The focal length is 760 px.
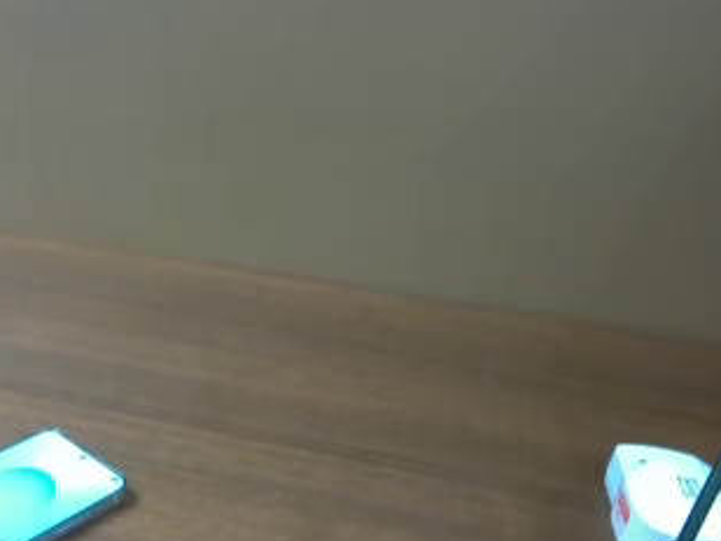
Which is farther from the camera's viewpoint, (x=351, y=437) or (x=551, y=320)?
(x=551, y=320)

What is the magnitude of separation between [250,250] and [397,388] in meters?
0.206

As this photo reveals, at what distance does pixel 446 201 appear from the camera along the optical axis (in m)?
0.607

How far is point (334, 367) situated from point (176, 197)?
0.716 ft

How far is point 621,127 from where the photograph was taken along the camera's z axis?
1.888 feet

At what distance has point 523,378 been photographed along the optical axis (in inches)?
20.95

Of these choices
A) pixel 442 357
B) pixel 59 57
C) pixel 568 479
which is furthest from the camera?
pixel 59 57

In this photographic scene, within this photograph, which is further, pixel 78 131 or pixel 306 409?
pixel 78 131

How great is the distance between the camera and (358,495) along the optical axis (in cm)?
39.3

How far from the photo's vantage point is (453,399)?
0.493m

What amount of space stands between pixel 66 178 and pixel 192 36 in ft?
0.544

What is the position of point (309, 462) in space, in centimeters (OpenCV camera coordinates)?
(-2.9, 10.6, 41.2)

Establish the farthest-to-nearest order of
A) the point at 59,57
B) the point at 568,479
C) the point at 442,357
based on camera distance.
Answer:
the point at 59,57 → the point at 442,357 → the point at 568,479

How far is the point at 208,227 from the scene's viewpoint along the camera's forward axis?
0.631m

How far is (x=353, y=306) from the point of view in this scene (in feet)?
1.978

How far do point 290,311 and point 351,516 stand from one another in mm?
228

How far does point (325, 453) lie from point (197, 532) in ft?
0.309

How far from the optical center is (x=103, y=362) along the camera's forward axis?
476 millimetres

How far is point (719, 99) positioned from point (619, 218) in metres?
0.105

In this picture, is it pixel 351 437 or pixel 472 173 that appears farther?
pixel 472 173

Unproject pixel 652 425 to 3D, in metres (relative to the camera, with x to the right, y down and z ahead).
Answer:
(0.184, 0.099, 0.497)

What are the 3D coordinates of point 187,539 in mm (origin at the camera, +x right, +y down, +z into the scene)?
(-81, 127, 344)

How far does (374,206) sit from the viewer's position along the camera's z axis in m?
0.613
